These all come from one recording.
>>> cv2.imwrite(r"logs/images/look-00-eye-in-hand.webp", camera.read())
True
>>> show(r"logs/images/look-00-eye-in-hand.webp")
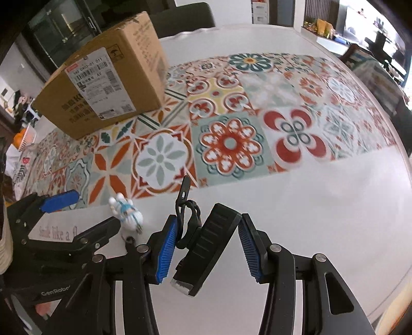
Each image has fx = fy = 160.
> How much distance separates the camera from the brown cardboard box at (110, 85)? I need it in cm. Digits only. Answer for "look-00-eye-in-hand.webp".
16.9
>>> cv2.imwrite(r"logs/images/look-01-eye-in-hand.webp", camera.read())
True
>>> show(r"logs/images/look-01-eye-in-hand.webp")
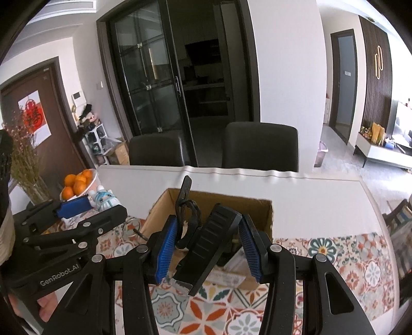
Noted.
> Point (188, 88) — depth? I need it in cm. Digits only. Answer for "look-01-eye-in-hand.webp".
301.7
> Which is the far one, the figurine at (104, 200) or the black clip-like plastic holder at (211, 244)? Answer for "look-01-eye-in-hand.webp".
figurine
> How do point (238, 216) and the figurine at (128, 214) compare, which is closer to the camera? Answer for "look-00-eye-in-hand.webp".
point (238, 216)
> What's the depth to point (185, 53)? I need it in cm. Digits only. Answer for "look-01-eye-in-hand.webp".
258.6
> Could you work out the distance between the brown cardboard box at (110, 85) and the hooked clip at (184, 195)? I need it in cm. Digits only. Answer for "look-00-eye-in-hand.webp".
19.5
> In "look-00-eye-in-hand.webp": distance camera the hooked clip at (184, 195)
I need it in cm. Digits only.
12.9
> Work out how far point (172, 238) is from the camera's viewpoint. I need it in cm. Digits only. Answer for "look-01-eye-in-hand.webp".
9.8
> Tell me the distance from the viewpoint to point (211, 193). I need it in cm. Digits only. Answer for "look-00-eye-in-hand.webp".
17.6
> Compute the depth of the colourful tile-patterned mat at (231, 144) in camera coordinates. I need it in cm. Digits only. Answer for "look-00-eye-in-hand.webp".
19.5
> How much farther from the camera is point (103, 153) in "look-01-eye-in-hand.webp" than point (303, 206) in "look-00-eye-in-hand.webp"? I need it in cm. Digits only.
157.8
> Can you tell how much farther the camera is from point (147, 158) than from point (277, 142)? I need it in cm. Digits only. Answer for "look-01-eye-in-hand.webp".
11.5
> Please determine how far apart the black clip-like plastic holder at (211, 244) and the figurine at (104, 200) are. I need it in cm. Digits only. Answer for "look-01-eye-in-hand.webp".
11.3
